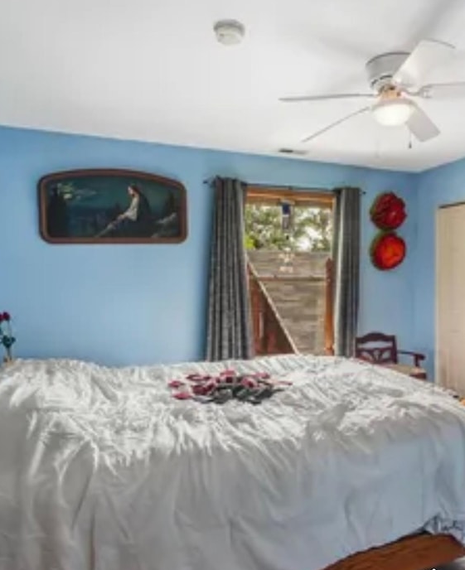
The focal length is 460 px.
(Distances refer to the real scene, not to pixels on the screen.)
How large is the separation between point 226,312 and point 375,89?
2052mm

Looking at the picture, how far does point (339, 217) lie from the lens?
14.0 feet

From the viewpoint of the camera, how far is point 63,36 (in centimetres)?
209

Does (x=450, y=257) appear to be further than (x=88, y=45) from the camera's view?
Yes

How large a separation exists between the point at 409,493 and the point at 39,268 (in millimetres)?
2869

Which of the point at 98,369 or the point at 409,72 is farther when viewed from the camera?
the point at 98,369

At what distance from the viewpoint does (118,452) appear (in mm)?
1503

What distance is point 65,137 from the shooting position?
3486mm

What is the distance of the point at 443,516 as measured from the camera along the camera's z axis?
171 centimetres

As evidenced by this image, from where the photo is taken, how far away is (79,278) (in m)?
3.54

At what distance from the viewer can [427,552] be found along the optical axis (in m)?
1.73

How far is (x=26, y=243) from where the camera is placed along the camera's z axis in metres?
3.42

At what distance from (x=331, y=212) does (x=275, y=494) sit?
10.8 feet

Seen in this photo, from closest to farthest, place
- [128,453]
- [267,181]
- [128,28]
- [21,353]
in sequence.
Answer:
[128,453] → [128,28] → [21,353] → [267,181]

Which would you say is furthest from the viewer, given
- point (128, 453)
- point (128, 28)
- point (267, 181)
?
point (267, 181)

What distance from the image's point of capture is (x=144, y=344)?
3.72 meters

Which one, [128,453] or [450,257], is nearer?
[128,453]

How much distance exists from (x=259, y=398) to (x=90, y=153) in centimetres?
239

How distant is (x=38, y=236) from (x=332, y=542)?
9.43 ft

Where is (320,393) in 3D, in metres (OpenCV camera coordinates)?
(0.42, 0.52, 2.21)

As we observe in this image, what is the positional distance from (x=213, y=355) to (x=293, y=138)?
182 cm

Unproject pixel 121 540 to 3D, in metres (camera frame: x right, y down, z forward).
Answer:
(-0.32, 0.73, 1.33)

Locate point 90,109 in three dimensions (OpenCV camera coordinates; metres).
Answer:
(-0.91, -1.13, 2.99)
